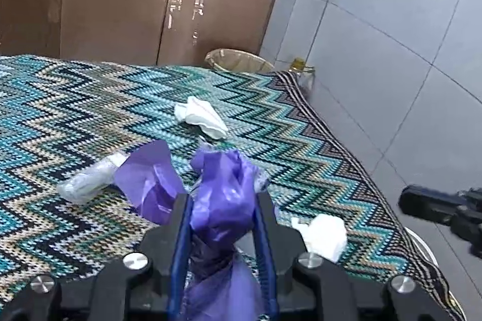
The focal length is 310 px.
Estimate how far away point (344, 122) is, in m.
1.024
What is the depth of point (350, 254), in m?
0.287
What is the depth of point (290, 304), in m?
0.068
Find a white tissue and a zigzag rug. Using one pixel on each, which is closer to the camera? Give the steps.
White tissue: pixel (198, 112), depth ≈ 39.8 cm
Zigzag rug: pixel (21, 124), depth ≈ 32.5 cm
Comparison: 32.5 < 39.8
Answer: zigzag rug
